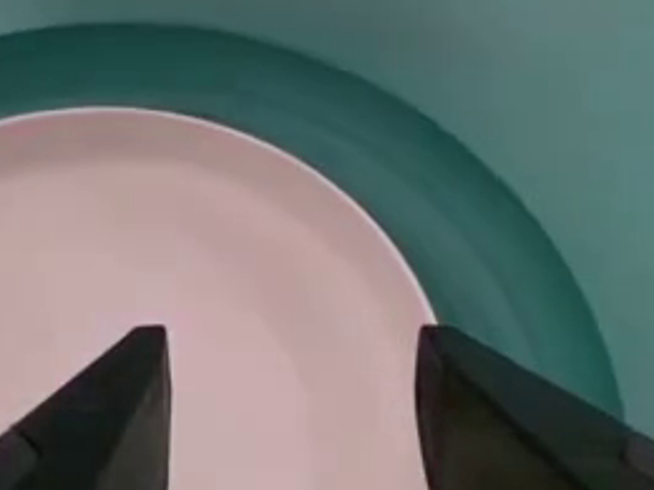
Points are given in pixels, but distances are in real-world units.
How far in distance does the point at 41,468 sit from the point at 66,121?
20.5 centimetres

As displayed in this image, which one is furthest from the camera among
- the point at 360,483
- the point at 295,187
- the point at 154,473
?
the point at 295,187

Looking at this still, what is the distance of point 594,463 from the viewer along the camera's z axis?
72mm

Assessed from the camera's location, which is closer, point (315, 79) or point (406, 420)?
point (406, 420)

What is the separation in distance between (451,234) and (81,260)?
121 mm

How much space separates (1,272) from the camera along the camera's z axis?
23.6 cm

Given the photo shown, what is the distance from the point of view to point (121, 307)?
23.7cm

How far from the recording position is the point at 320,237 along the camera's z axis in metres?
0.249

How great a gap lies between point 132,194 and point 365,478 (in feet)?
0.367

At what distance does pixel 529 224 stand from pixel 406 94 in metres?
0.073

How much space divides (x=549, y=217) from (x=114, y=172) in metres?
0.156

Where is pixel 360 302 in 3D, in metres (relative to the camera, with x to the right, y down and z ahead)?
(0.009, 0.017, 0.241)

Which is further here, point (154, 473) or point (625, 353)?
point (625, 353)

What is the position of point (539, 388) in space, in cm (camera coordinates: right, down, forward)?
(2.2, 1.5, 8.8)

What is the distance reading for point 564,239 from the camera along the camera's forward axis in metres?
0.302

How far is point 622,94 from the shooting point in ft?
1.169

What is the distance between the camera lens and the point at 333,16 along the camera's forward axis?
0.353 meters

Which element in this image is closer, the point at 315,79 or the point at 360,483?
the point at 360,483

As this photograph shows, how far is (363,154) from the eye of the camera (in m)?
0.294

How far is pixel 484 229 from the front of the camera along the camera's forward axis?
0.287 meters

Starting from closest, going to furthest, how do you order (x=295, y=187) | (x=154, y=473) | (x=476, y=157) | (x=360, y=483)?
(x=154, y=473) < (x=360, y=483) < (x=295, y=187) < (x=476, y=157)

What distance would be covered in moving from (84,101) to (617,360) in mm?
202

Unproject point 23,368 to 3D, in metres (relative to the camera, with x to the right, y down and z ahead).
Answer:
(-0.085, 0.035, 0.220)
